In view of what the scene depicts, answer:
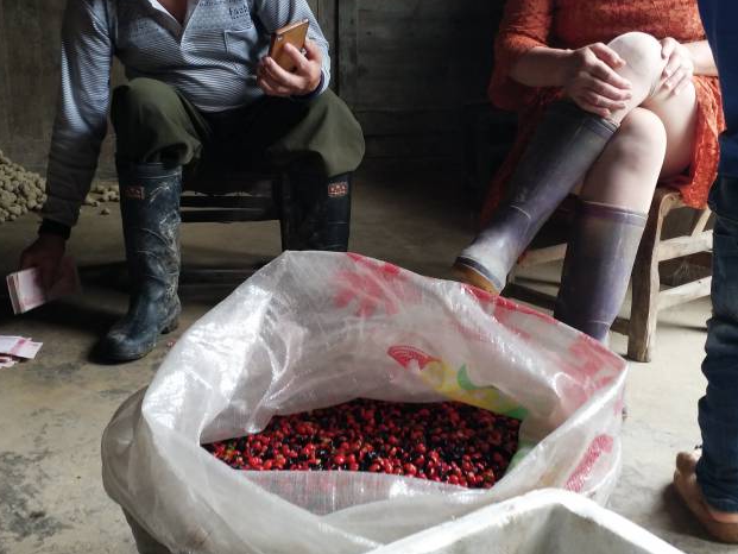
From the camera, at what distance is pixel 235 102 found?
7.12 ft

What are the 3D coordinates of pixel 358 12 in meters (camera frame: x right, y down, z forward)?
(-0.05, -1.22, 4.06)

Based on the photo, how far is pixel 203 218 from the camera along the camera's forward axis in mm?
2373

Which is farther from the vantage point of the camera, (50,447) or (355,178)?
(355,178)

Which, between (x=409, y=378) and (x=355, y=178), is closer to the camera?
(x=409, y=378)

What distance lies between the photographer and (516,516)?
70 cm

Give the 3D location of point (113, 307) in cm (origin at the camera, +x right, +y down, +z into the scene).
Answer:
(-68, 8, 235)

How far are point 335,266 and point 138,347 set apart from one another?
103 cm

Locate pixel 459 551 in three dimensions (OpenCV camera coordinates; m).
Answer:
(0.07, 0.21, 0.68)

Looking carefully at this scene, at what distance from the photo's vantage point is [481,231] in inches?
64.3

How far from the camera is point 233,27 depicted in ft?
6.90

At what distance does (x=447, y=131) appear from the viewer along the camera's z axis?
4335mm

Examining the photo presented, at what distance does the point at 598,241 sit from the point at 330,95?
0.82m

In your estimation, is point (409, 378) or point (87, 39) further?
point (87, 39)

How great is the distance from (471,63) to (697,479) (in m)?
3.16

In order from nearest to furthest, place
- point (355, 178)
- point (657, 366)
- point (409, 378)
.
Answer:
point (409, 378)
point (657, 366)
point (355, 178)

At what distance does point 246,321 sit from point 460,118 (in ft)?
11.2

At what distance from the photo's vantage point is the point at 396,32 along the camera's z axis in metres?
4.12

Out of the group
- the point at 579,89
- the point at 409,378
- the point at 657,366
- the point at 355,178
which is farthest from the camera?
the point at 355,178

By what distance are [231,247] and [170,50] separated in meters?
1.02

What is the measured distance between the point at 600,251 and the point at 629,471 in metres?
0.39

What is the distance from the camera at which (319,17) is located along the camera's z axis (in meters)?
4.05

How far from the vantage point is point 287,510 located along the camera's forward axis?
0.76 metres
